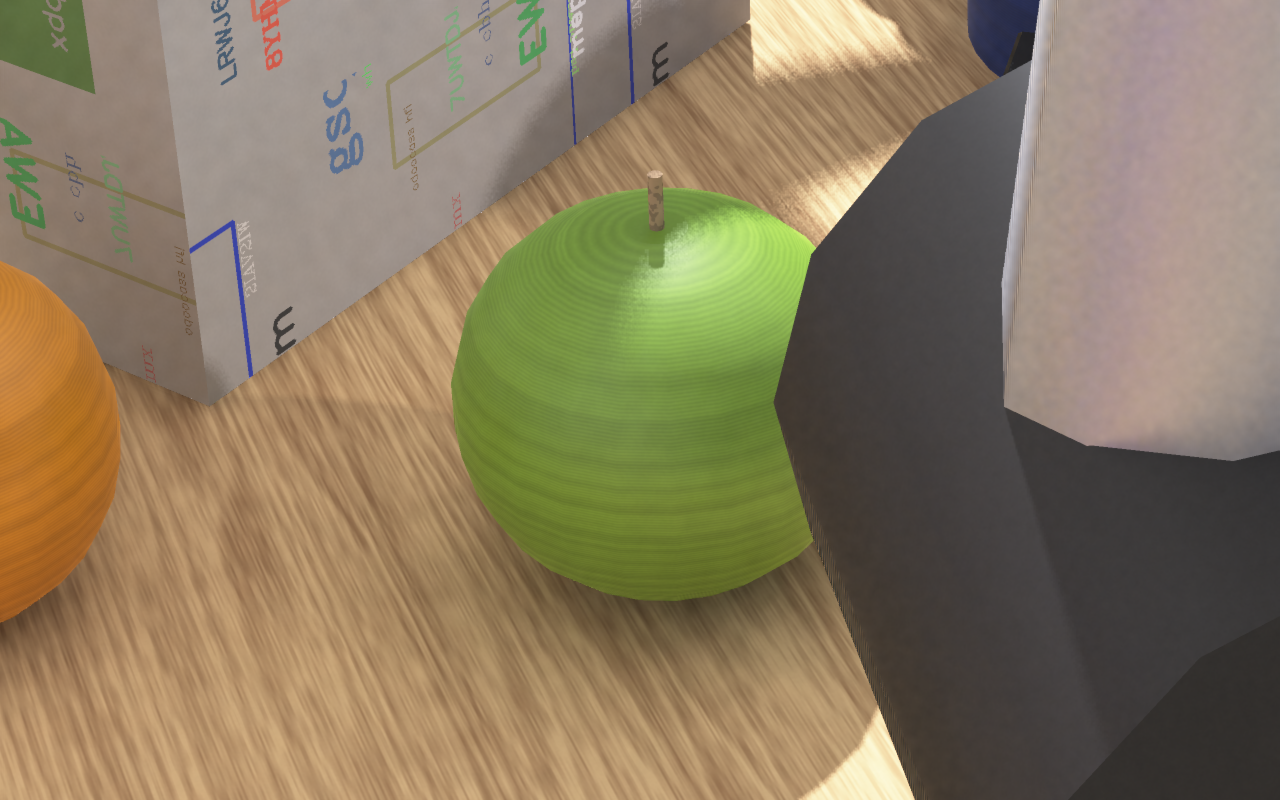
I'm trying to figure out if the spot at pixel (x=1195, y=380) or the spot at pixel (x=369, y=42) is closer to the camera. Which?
The spot at pixel (x=1195, y=380).
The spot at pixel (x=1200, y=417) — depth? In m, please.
0.338 metres.
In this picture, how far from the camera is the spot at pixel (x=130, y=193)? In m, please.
0.639 metres.
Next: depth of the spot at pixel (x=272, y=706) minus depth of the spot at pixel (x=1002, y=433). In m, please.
0.222 metres.
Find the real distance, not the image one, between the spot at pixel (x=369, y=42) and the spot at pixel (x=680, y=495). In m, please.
0.139 metres.
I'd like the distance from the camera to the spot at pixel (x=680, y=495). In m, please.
0.565 metres.
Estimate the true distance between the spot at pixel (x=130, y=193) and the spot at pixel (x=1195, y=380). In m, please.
0.338 metres.
